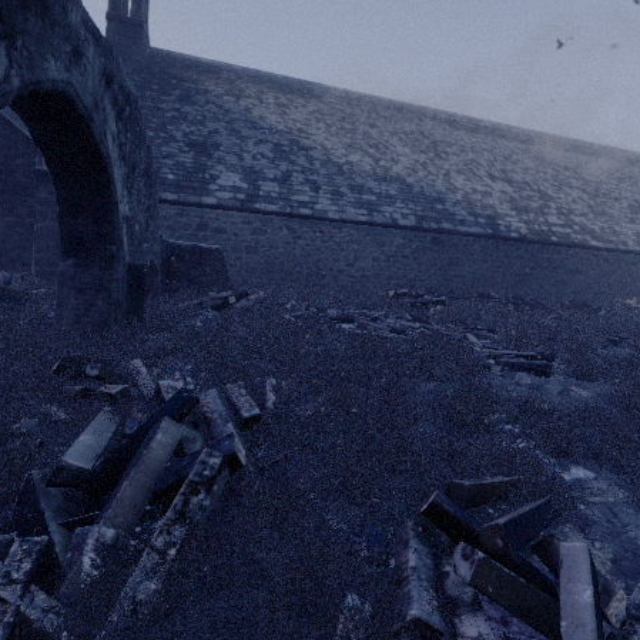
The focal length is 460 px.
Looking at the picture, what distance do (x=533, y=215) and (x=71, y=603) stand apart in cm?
1993

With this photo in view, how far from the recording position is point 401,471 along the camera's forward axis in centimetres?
424

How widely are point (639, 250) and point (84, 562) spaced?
75.0 feet

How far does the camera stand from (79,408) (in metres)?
4.88

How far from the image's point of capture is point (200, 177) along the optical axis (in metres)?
15.1

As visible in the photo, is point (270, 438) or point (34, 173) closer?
point (270, 438)

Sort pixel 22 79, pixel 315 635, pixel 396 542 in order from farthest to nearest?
pixel 22 79 → pixel 396 542 → pixel 315 635

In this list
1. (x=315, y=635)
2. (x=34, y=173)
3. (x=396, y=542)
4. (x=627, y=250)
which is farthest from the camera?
(x=627, y=250)

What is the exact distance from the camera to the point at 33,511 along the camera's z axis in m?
3.54

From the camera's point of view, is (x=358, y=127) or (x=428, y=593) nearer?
(x=428, y=593)

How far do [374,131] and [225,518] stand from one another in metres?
18.9

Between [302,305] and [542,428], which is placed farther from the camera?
[302,305]

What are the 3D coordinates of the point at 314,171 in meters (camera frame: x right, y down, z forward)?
(-0.15, -5.56, 16.67)

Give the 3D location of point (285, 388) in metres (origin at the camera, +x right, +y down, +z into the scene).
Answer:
(-0.39, 0.83, 5.90)

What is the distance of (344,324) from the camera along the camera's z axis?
1162 centimetres

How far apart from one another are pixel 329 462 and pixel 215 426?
1.17 meters

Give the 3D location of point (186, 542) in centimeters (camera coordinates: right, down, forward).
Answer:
(-79, 134, 303)

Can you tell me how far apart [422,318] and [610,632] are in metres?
9.98

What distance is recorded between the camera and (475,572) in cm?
258

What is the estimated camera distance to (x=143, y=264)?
28.3 ft

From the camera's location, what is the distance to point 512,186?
19.6 metres

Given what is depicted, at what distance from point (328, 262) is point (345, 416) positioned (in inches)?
434

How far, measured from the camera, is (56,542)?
3.31 metres
